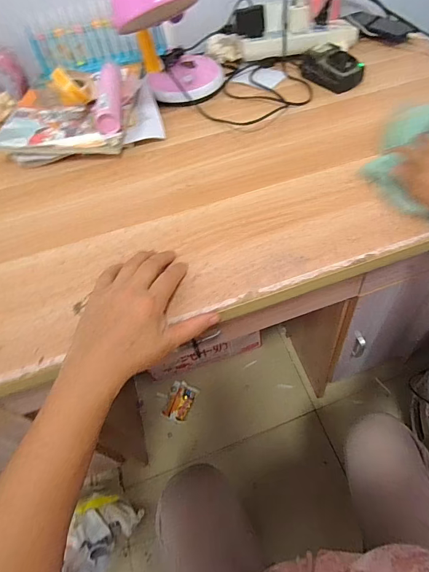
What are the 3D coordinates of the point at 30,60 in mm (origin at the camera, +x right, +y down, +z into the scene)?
(-319, -396, 632)

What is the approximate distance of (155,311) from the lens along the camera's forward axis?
0.347 meters

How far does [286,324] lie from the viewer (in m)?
1.120

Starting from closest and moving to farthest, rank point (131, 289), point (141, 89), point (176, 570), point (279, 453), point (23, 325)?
point (131, 289)
point (23, 325)
point (176, 570)
point (141, 89)
point (279, 453)

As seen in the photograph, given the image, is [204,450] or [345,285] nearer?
[345,285]

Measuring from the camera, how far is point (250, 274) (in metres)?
0.397

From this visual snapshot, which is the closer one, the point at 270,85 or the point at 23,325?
the point at 23,325

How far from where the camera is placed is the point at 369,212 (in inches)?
16.57

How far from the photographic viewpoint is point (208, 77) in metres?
0.608

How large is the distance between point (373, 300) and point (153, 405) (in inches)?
29.25

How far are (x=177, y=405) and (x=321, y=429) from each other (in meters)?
0.397

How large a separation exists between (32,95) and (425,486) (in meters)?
0.873

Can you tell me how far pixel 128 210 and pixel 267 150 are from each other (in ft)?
0.735

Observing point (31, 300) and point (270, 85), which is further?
point (270, 85)

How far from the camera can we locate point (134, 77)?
0.650 metres

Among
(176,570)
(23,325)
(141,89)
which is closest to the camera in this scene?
(23,325)

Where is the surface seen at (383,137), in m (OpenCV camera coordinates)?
(0.243, -0.214, 0.480)

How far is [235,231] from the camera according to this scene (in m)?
0.436

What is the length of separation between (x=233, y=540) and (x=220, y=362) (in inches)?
22.35

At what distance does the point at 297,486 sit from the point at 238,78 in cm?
95.2

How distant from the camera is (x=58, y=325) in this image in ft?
1.308

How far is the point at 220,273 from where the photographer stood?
15.96 inches

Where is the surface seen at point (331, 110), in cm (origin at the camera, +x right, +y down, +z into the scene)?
(19.3, -29.0, 55.5)
